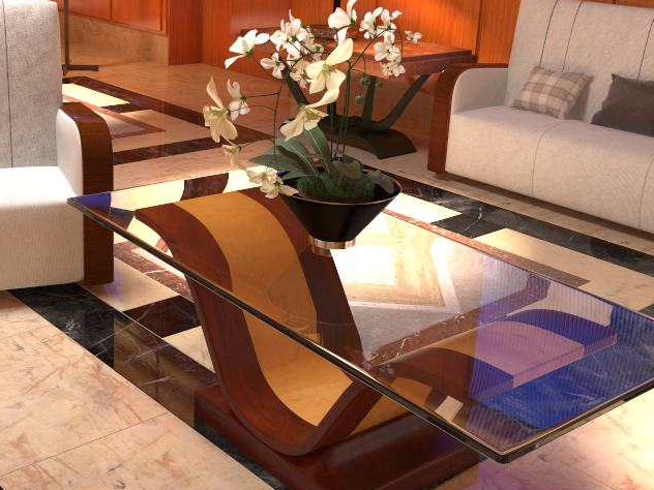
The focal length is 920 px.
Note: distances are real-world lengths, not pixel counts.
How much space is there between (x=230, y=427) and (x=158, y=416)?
0.23 meters

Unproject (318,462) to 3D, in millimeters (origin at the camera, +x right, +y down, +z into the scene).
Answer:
(-23, 498, 2170)

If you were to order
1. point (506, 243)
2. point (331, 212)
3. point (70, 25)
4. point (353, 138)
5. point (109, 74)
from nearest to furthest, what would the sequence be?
1. point (331, 212)
2. point (506, 243)
3. point (353, 138)
4. point (109, 74)
5. point (70, 25)

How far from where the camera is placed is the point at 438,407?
165 centimetres

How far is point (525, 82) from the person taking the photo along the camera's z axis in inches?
187

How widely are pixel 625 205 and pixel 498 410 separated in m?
2.60

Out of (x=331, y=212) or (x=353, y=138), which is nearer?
(x=331, y=212)

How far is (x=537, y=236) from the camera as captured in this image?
4.06m

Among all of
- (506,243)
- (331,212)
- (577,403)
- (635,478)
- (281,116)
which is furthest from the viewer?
(281,116)

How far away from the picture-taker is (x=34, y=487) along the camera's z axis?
2147mm

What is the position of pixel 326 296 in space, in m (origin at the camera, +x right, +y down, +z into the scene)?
(0.00, 0.11, 2.07)

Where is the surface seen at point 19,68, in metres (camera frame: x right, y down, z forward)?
(-1.11, -0.63, 3.19)

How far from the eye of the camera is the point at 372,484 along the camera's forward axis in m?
2.16

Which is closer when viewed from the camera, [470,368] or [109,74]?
[470,368]

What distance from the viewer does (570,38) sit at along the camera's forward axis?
179 inches

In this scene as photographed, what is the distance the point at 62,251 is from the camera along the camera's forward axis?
10.00 feet

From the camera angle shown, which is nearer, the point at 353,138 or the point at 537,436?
the point at 537,436

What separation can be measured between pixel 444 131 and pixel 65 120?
2.13 m

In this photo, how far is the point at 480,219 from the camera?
4.22 m

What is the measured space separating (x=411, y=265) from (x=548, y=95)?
2.47m

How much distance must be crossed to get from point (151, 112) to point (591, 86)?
280 centimetres

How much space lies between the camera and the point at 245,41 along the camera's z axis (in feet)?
6.84

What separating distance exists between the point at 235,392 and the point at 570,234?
2213 millimetres
